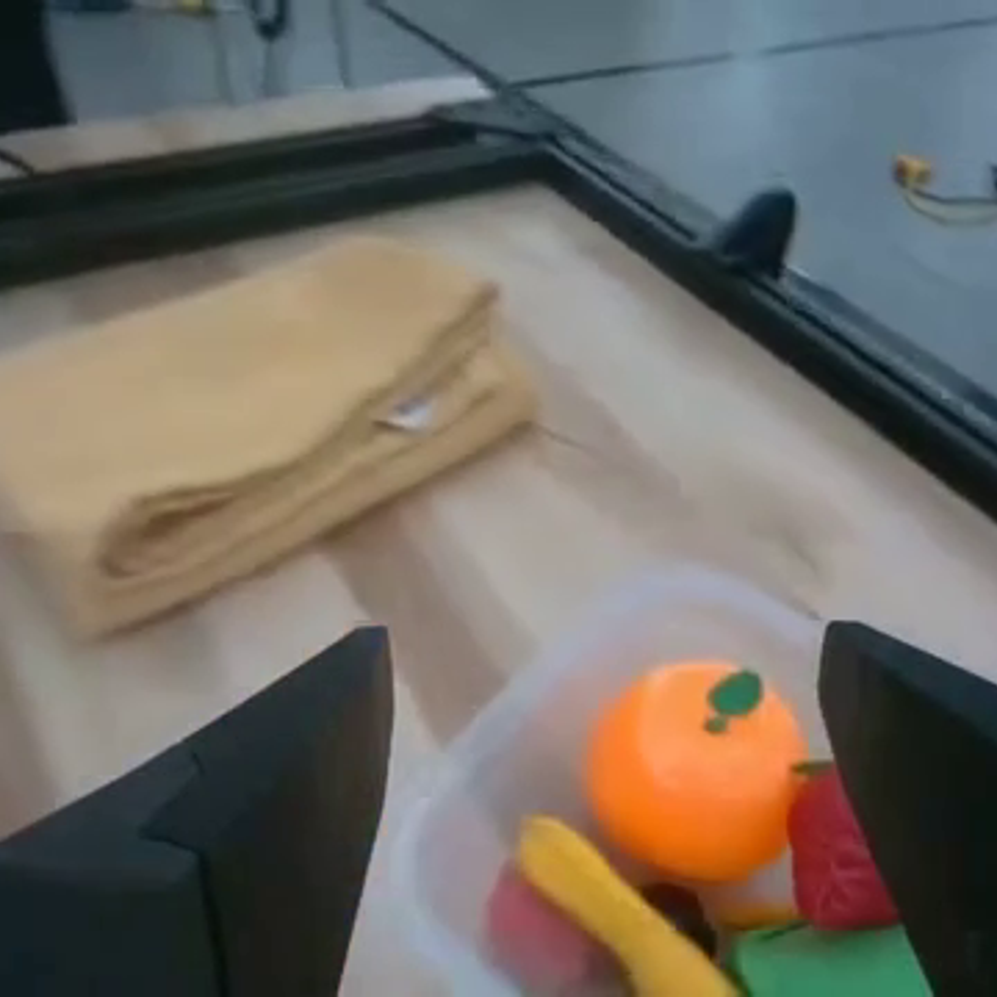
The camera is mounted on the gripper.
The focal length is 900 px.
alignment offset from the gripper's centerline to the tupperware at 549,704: Left: 0.4 cm, down: 5.9 cm.
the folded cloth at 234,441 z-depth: 29.3 cm.
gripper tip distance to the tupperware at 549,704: 10.0 cm.
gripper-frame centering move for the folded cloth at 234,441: Left: 10.5 cm, down: 2.8 cm.
